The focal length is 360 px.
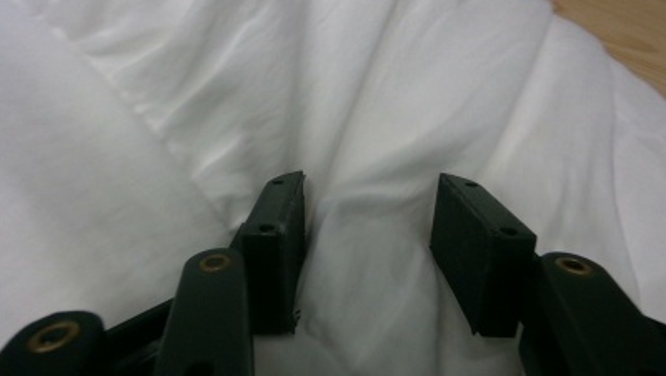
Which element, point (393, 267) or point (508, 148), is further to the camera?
point (508, 148)

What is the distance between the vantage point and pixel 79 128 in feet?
0.395

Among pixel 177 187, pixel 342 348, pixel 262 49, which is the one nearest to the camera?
pixel 342 348

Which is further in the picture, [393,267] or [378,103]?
[378,103]

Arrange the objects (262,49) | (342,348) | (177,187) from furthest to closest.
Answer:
(262,49) → (177,187) → (342,348)

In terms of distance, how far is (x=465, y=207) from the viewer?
8.3 cm

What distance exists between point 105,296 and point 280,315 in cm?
5.1

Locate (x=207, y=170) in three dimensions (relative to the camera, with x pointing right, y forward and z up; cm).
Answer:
(-4.1, 11.8, 0.6)

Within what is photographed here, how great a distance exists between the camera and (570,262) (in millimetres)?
69

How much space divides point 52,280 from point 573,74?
0.672ft

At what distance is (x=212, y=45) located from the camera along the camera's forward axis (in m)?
0.145

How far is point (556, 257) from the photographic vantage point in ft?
0.228

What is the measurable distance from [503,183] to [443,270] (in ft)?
0.147

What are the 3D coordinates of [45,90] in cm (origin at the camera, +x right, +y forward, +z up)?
(-10.3, 12.9, 3.5)

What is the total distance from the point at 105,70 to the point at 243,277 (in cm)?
11.8

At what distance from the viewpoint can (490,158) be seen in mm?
127

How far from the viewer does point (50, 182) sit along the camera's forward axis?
0.107 m

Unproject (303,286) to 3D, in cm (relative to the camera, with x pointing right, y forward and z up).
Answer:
(-0.7, 9.3, -2.5)

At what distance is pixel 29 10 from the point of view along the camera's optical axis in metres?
0.158

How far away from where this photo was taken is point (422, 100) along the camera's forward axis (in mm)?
138

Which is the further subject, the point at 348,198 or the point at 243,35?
the point at 243,35

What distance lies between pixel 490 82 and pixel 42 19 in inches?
7.49

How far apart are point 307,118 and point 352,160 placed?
0.080 ft
